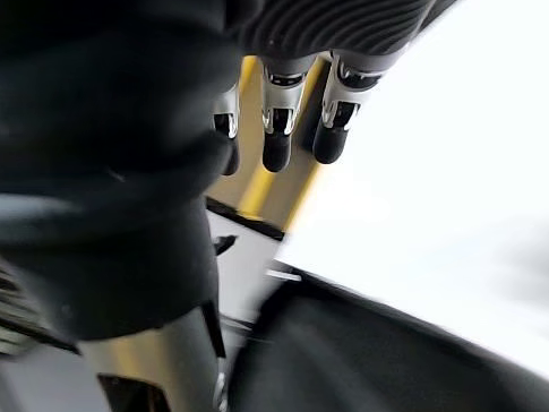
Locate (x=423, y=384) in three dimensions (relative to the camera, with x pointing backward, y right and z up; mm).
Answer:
(-90, 39, -46)

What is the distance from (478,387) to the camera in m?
0.080

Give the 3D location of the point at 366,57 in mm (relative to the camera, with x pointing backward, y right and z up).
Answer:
(-92, 23, 38)

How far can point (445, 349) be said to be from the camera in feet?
0.295

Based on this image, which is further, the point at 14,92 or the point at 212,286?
the point at 212,286

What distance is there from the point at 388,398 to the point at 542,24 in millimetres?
145

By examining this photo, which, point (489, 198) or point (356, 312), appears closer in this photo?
point (489, 198)

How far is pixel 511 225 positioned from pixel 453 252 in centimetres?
1.6

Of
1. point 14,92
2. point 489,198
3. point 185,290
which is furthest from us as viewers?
point 489,198

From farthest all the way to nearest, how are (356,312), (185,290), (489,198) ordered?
(356,312) > (489,198) > (185,290)

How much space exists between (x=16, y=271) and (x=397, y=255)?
10.6 cm

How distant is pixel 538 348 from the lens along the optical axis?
0.076 m

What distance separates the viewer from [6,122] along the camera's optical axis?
44 mm

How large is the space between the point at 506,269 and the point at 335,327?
60 millimetres

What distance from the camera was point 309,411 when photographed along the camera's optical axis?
114mm

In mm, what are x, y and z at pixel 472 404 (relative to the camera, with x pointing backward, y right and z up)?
(-79, 45, -46)

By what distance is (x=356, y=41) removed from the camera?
79 mm

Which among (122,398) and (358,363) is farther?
(358,363)

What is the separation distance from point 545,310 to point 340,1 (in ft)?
0.256

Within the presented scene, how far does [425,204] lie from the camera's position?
0.113m

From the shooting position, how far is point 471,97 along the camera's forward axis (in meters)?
0.156

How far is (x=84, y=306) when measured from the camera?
5.7cm

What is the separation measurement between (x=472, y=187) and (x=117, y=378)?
10.2 cm
